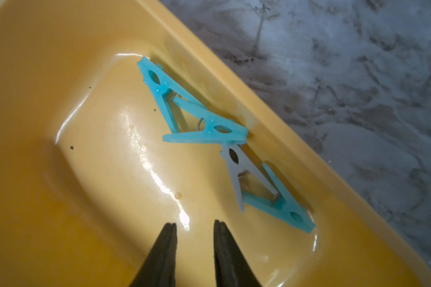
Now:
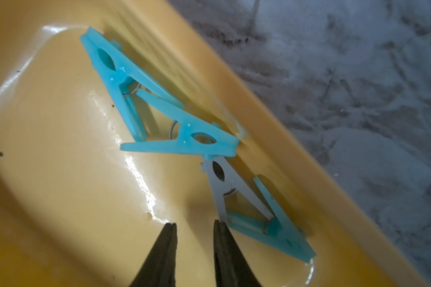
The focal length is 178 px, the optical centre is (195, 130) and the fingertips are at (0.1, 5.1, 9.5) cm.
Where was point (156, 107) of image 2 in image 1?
[186, 109]
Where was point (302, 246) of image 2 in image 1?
[303, 218]
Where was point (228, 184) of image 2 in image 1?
[241, 166]
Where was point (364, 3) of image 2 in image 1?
[339, 29]
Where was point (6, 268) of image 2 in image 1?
[74, 234]
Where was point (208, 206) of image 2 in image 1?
[226, 185]
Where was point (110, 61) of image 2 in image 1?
[156, 78]
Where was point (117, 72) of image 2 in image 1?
[161, 86]
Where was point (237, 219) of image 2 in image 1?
[250, 194]
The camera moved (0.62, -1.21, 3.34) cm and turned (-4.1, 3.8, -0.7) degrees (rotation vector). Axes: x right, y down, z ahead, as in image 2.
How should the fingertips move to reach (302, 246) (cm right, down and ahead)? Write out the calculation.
Match in image 1: (303, 218)
Lens distortion: small
Corrected for the turn = (303, 218) rotated by (4.1, -3.8, 0.7) degrees = (283, 201)
Parallax in y = 201 - 246 = -45 px
Pixels from centre = 201 - 130 = 71 px
Depth = (focal length * move down - pixels from centre * move ahead) / parallax = (178 * (-1.21) - 71 * 3.34) / (-45) = (-215.38 - 237.14) / (-45) = -452.52 / (-45) = 10.1 cm
Right of the camera ≈ 6.1 cm
Down from the camera ≈ 6.2 cm
Offset = (right, down, depth) - fingertips = (6.1, 6.2, 10.1) - (0.1, 5.1, 9.5) = (6.0, 1.1, 0.6) cm
Would closing now pinch that exact spot? no
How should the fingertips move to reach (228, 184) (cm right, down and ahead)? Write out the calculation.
Match in image 1: (241, 166)
Lens distortion: small
Corrected for the turn = (241, 166) rotated by (4.1, -3.8, 0.7) degrees = (228, 153)
Parallax in y = 153 - 184 = -31 px
Pixels from centre = 153 - 130 = 23 px
Depth = (focal length * move down - pixels from centre * move ahead) / parallax = (178 * (-1.21) - 23 * 3.34) / (-31) = (-215.38 - 76.82) / (-31) = -292.2 / (-31) = 9.4 cm
Right of the camera ≈ 1.7 cm
Down from the camera ≈ 2.7 cm
Offset = (right, down, depth) - fingertips = (1.7, 2.7, 9.4) - (0.1, 5.1, 9.5) = (1.6, -2.4, -0.1) cm
Would closing now pinch that exact spot? no
